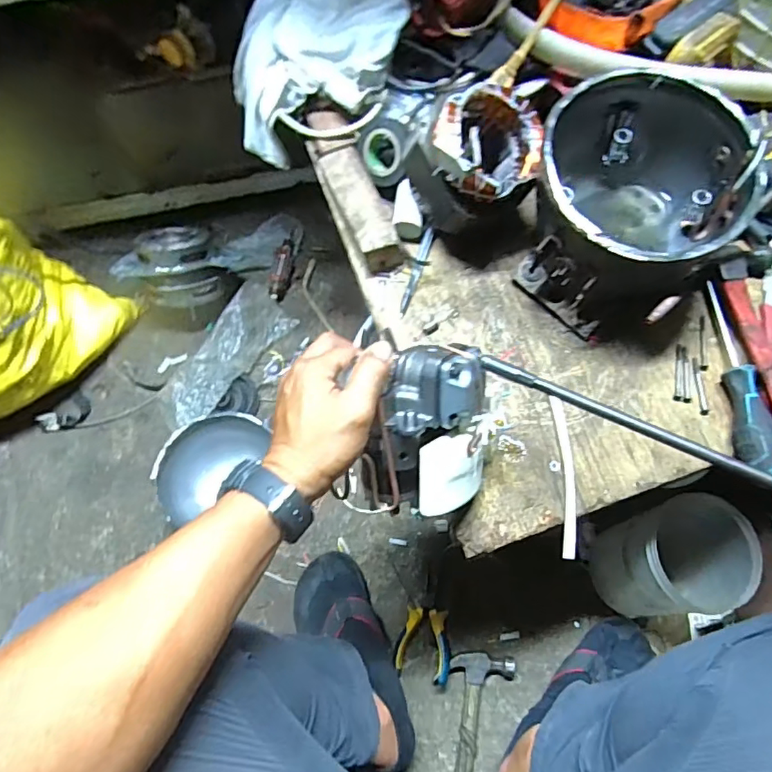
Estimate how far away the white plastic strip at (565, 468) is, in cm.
48.7
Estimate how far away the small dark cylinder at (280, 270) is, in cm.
89.4
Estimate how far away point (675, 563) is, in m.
0.621
